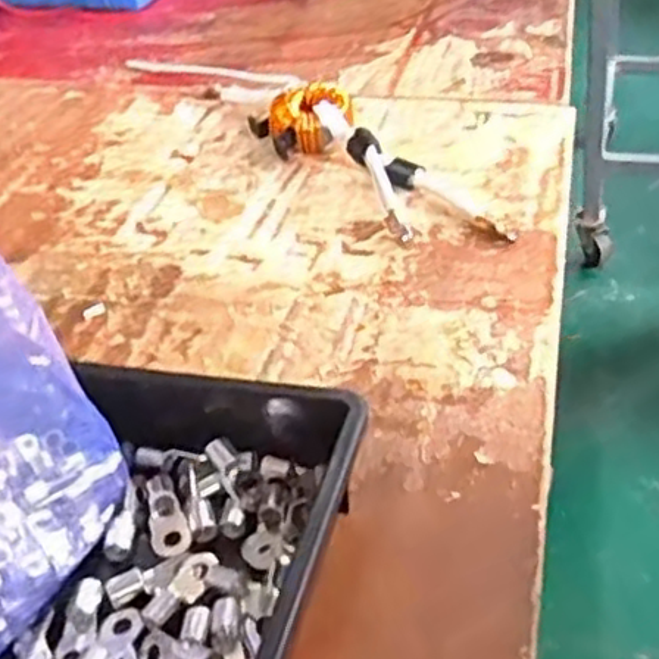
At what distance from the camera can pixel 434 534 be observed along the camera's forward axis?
1.664 feet

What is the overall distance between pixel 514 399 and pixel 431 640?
18.1 centimetres

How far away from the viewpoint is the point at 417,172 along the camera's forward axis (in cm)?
79.2

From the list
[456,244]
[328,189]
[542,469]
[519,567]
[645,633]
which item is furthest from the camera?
[645,633]

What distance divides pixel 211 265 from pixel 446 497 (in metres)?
0.31

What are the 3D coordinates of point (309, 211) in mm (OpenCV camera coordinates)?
(-15, -106, 784)

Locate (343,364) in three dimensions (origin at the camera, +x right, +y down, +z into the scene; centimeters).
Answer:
(1.2, 2.4, 62.8)

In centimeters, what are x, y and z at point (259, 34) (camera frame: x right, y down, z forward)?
(-8.5, -37.8, 112.5)

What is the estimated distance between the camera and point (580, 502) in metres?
1.30

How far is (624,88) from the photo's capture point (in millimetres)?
2175

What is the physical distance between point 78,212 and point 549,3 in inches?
26.77

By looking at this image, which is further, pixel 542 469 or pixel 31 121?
pixel 31 121

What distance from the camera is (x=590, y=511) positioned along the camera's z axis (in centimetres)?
129.6

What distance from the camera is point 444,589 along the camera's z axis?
479 mm

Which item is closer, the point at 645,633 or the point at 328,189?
the point at 328,189

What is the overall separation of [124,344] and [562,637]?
783mm

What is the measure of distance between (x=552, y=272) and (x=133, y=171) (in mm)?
423

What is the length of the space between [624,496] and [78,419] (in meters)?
1.04

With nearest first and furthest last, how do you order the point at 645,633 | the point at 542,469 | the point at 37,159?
1. the point at 542,469
2. the point at 37,159
3. the point at 645,633

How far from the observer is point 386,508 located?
0.52 metres

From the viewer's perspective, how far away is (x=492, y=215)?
0.74m

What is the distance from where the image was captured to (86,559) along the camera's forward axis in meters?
0.50
